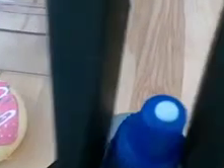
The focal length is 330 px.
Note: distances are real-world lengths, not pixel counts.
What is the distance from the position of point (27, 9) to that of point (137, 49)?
0.140 m

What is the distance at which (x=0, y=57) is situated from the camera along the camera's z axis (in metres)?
0.310

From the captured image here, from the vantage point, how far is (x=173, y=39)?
0.359m

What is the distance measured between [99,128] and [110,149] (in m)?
0.014

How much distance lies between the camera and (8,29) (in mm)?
269

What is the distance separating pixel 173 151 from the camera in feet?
0.205

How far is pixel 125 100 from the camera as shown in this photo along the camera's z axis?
315mm

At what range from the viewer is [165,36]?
1.179ft

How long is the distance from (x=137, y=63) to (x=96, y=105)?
0.951 feet

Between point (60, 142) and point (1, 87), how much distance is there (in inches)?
9.95

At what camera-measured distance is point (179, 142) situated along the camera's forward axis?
0.204ft

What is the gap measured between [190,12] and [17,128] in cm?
22.9

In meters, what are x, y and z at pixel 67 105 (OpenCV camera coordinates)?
(-0.007, 0.003, 0.051)

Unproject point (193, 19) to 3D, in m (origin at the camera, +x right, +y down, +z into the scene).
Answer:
(0.087, -0.069, 0.373)

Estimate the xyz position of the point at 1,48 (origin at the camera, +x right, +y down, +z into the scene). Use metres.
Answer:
(-0.101, -0.032, 0.295)

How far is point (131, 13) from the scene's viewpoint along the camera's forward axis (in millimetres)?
378

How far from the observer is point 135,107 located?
0.311m

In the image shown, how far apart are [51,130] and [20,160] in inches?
1.54
